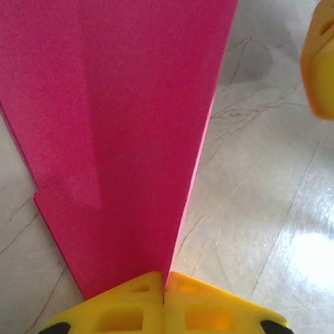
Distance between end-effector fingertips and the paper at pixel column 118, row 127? 52 mm
